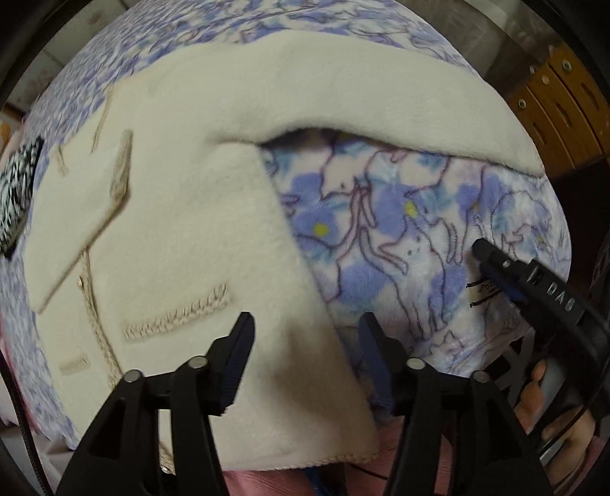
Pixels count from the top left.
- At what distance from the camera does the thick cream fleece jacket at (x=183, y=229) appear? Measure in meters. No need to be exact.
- 0.20 meters
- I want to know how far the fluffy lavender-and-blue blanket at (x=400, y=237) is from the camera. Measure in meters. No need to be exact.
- 0.19 meters
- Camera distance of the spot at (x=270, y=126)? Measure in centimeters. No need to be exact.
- 19 centimeters
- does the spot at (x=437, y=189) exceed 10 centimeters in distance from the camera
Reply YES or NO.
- YES
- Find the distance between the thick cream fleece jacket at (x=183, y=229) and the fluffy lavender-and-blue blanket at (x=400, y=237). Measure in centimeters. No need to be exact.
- 20 centimeters
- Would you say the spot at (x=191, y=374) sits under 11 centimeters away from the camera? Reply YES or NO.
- YES
